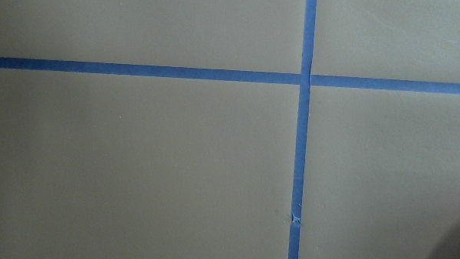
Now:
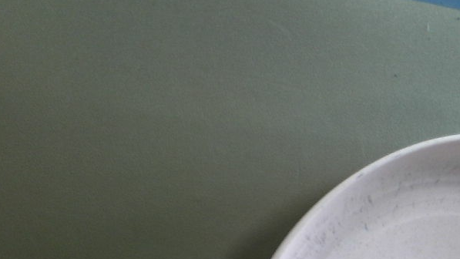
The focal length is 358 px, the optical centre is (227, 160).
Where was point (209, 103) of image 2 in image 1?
[429, 164]
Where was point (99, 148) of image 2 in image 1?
[377, 191]
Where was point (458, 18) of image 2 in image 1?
out of view
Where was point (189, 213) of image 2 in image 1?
[421, 219]
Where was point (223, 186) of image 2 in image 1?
[437, 205]
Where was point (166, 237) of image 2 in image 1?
[410, 231]
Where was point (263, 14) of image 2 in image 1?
[454, 116]
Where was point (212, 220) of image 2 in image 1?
[432, 222]
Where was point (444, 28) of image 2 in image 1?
out of view
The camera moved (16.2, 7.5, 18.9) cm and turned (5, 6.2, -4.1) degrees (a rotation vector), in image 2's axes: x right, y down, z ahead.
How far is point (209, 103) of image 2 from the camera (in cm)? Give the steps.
Same point in image 1: (429, 164)
Lens distortion: small
Corrected for the turn = (429, 164) rotated by (-5, -6.2, 4.1) degrees = (380, 207)
Shift in x = 380 - 209 = 171 px
Pixels from centre = 380 - 227 = 153 px
Depth = (focal length · move right - pixels from centre · move ahead) / shift = (358 · 16.2 - 153 · 18.9) / 171 = (5799.6 - 2891.7) / 171 = 2907.9 / 171 = 17.0 cm
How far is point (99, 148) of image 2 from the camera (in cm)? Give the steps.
Same point in image 1: (377, 191)
Lens distortion: small
Corrected for the turn = (377, 191) rotated by (-5, -6.2, 4.1) degrees = (331, 230)
Shift in x = 331 - 99 = 232 px
Pixels from centre = 331 - 227 = 104 px
Depth = (focal length · move right - pixels from centre · move ahead) / shift = (358 · 16.2 - 104 · 18.9) / 232 = (5799.6 - 1965.6) / 232 = 3834 / 232 = 16.5 cm
